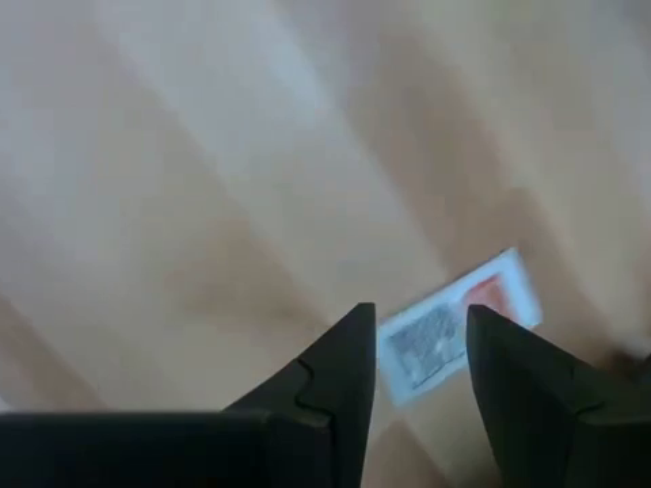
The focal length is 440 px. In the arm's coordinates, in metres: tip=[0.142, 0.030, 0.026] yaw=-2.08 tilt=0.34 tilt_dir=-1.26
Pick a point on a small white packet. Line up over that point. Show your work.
Small white packet: pixel (421, 336)
Going straight down, the gripper lands at: (377, 279)
Error right in the image ≈ 0.016 m
Error up in the image ≈ -0.022 m
Image right, in the arm's axes = (cos(yaw), sin(yaw)) = (cos(-2.08), sin(-2.08)) = (-0.487, -0.873)
Image up, in the arm's axes = (-sin(yaw), cos(yaw)) = (0.873, -0.487)
Move = error right × image right + error up × image up = 0.016 × (-0.487, -0.873) + (-0.022) × (0.873, -0.487) = (-0.027, -0.003) m
Goal = tip + move = (0.142, 0.030) + (-0.027, -0.003) = (0.115, 0.027) m
Distance to move = √((-0.027)² + (-0.003)²) = 0.027 m
Lined up to begin with (within 0.02 m)? 0.027 ≥ 0.02, so no
